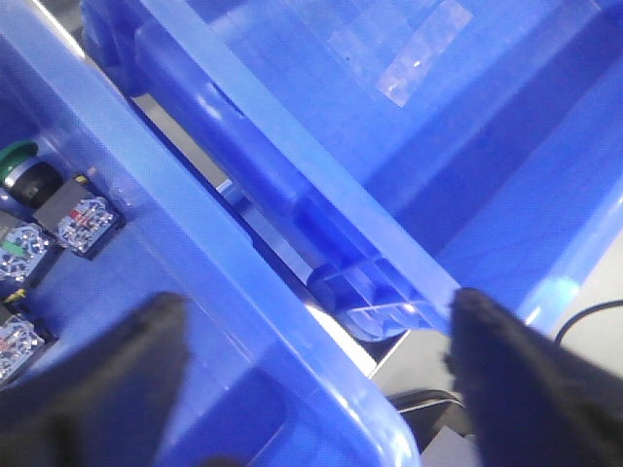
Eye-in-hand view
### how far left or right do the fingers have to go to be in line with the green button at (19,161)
left: 182 millimeters

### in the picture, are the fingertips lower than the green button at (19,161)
yes

